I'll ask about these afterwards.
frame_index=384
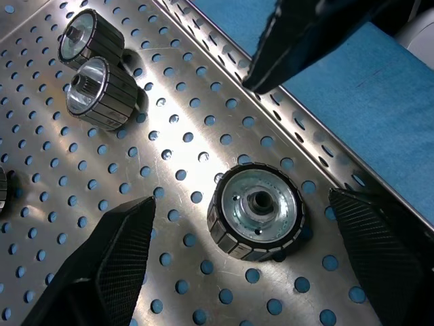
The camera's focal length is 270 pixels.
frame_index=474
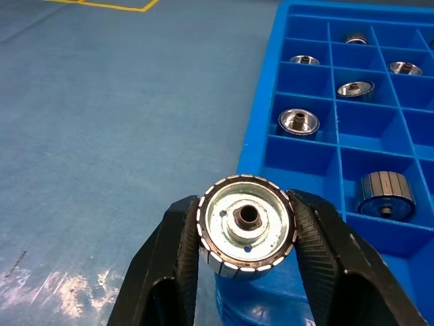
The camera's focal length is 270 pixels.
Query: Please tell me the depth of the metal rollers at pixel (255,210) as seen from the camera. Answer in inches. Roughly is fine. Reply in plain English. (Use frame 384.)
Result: I'd say 4 in.
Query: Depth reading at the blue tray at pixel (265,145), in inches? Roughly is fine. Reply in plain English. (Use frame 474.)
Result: The camera is 7 in from the blue tray at pixel (265,145).
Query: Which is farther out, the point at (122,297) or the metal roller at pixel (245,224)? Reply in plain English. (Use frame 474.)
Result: The metal roller at pixel (245,224), it's more distant.
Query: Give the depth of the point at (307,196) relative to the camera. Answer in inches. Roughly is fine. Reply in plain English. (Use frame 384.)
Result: Somewhere near 5 in.
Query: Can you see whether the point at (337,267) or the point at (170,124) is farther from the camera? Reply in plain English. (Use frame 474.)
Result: the point at (170,124)
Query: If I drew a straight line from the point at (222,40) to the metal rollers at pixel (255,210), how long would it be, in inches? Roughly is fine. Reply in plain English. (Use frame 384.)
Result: My estimate is 4 in.
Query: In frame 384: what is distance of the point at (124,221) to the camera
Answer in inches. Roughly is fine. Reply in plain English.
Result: Its depth is about 3 in.
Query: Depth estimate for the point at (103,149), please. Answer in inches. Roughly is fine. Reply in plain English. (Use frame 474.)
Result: Depth: 10 in.
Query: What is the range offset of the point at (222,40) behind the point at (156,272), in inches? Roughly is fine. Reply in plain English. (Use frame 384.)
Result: Roughly 1 in.
